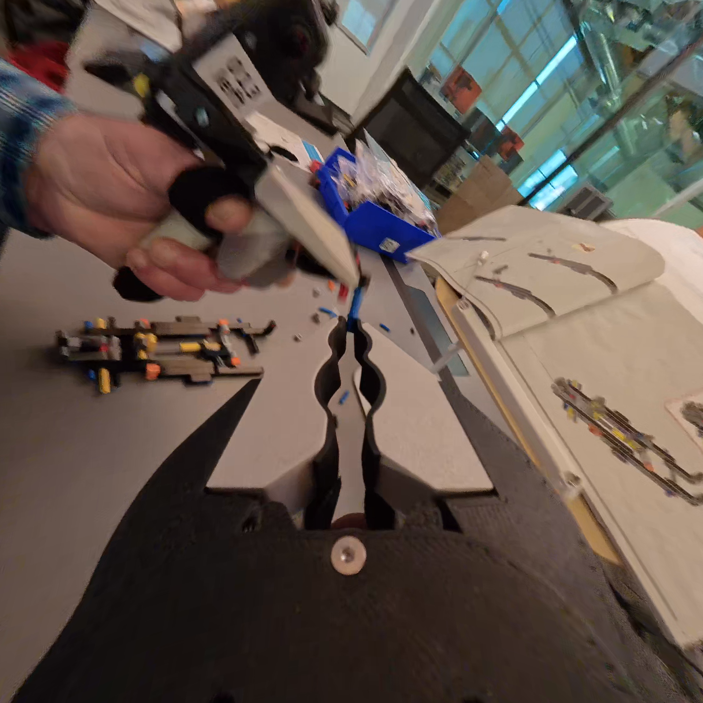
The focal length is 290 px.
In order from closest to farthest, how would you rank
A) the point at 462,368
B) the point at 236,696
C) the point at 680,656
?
the point at 236,696, the point at 680,656, the point at 462,368

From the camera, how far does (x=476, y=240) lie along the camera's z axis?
1.352 ft

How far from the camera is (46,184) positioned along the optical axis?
0.159 meters

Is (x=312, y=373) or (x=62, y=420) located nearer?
(x=312, y=373)

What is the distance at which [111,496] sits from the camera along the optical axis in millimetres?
210

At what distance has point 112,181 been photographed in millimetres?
155

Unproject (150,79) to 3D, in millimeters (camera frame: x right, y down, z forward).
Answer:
(-120, -162, 176)

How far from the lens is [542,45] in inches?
170.27

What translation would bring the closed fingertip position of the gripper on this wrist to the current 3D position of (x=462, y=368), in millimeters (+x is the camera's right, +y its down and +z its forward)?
(243, 53, 495)

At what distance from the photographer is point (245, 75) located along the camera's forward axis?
180 millimetres

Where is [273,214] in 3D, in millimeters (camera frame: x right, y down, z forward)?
(-36, -63, 136)

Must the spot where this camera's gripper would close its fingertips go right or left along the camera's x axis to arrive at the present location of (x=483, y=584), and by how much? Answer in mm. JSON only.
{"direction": "right", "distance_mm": 20}

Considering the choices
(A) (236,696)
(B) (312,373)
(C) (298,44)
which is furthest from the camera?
(C) (298,44)

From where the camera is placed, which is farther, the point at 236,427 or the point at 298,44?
the point at 298,44

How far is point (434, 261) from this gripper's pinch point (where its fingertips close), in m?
0.287

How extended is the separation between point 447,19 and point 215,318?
571.4cm

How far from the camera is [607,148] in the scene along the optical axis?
4.410 metres

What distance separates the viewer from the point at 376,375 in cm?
9.9

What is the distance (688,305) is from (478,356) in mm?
223

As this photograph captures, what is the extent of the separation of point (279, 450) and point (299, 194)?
0.117 m

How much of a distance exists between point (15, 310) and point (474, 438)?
348 millimetres

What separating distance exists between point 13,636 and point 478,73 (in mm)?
6429

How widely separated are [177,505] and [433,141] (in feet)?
5.447

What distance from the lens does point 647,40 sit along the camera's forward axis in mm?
3315

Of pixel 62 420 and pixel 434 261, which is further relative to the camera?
pixel 434 261

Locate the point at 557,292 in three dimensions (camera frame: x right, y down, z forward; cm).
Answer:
(21.3, -6.1, 30.5)

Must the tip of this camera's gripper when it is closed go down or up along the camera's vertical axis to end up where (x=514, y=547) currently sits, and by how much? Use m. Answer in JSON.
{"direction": "down", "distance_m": 0.051}
